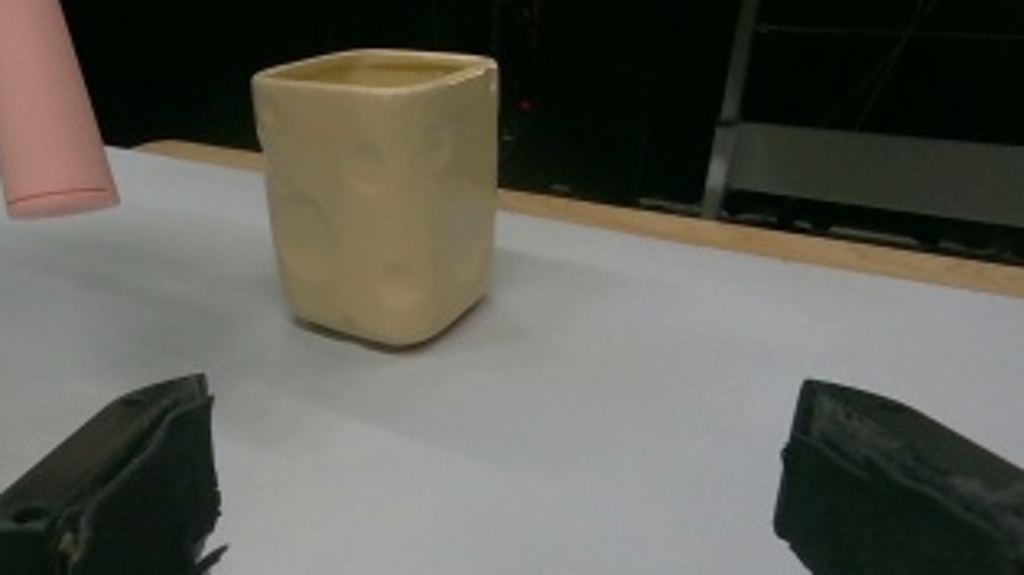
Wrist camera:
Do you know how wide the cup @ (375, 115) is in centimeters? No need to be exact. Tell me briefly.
The width across the cup @ (375, 115) works out to 10 cm.
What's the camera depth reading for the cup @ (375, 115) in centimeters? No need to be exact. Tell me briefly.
From where the picture was taken, the cup @ (375, 115) is about 25 cm away.
